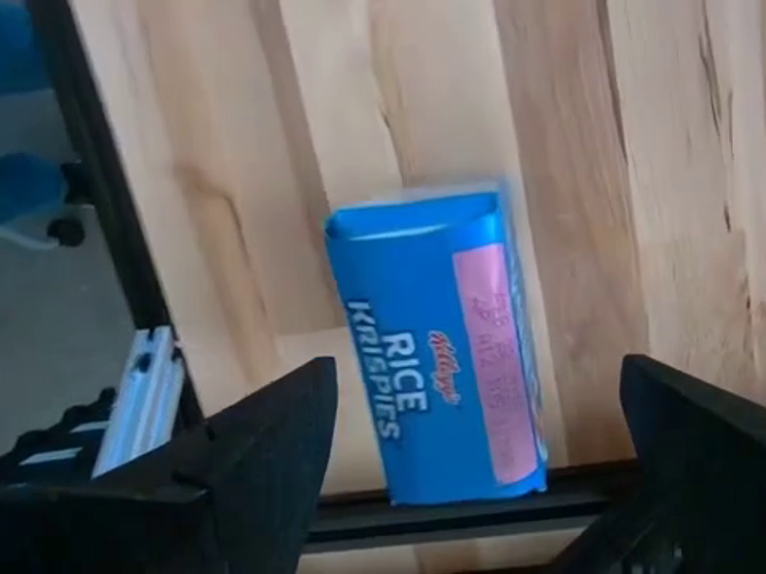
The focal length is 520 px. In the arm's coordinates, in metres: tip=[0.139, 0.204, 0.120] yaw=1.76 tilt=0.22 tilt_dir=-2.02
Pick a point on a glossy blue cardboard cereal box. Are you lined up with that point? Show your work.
Glossy blue cardboard cereal box: pixel (439, 345)
Where the gripper would land: (487, 369)
Offset right in the image ~ -0.011 m
Offset up in the image ~ 0.005 m
Image right, in the arm's axes = (cos(yaw), sin(yaw)) = (cos(1.76), sin(1.76)) = (-0.188, 0.982)
Image up, in the arm's axes = (-sin(yaw), cos(yaw)) = (-0.982, -0.188)
Move = offset right * image right + offset up * image up = -0.011 * (-0.188, 0.982) + 0.005 * (-0.982, -0.188) = (-0.003, -0.012) m
Goal = tip + move = (0.139, 0.204) + (-0.003, -0.012) = (0.136, 0.192) m
Distance to move = sqrt((-0.003)**2 + (-0.012)**2) = 0.012 m
Lined up (within 0.02 m)? 0.012 < 0.02, so yes
